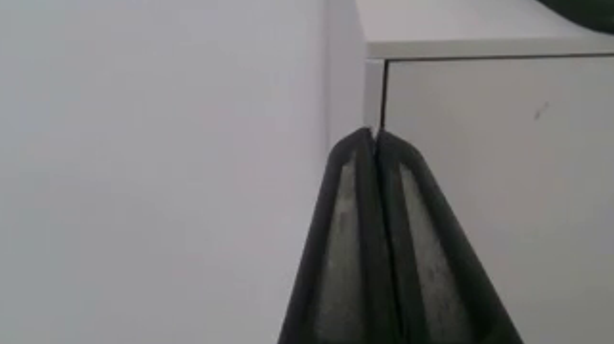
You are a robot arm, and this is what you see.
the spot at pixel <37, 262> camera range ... 65.9 cm.
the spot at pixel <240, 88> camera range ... 55.1 cm.
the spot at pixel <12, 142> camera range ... 57.2 cm.
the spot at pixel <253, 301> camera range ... 70.9 cm.
